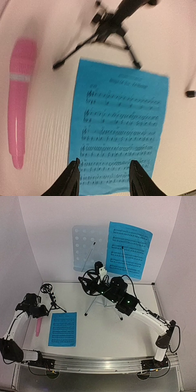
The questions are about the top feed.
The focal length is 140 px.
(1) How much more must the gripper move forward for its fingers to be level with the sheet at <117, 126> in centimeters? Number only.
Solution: 16.1
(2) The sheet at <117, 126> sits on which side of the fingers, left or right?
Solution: right
